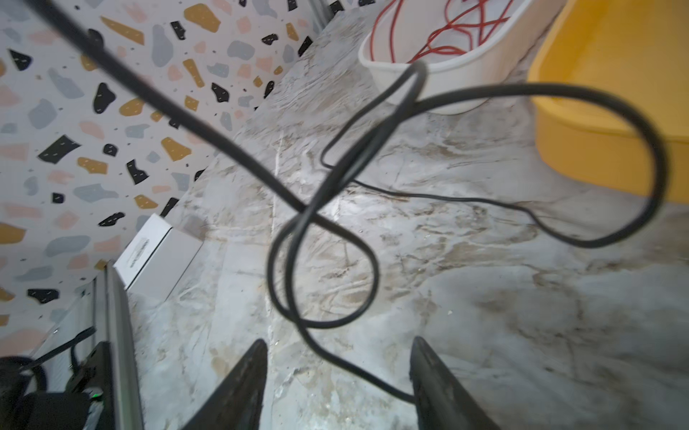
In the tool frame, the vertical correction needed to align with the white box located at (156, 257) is 10.9 cm down.
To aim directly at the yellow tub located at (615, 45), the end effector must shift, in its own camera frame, up.
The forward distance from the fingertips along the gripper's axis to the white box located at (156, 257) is 20.6 cm.
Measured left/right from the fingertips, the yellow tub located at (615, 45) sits 23.6 cm to the right.
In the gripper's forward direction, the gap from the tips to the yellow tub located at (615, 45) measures 17.8 cm.
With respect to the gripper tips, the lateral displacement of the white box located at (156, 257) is 24.0 cm to the left.
